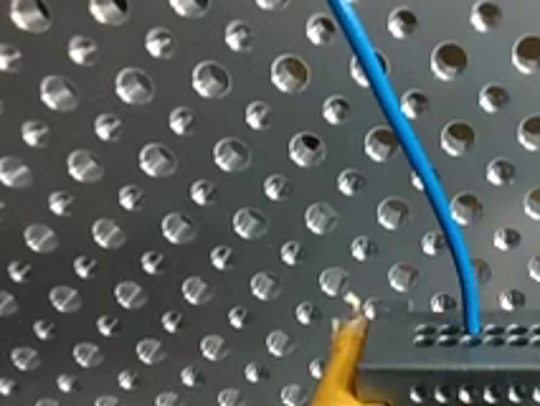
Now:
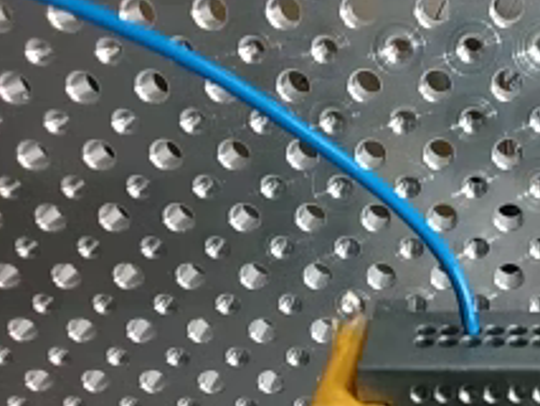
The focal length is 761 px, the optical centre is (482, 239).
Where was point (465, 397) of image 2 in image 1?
moved
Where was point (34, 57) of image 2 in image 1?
out of view
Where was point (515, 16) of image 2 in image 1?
out of view
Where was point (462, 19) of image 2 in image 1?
out of view
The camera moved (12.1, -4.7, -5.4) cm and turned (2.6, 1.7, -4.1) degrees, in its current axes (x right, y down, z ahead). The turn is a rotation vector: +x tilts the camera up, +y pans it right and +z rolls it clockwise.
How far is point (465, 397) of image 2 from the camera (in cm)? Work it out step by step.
Same point in image 1: it moved, so can't triangulate
Estimated depth: about 11.5 cm
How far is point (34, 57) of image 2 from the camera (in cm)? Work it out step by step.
Same point in image 1: out of view, so can't triangulate
Estimated depth: about 21.5 cm
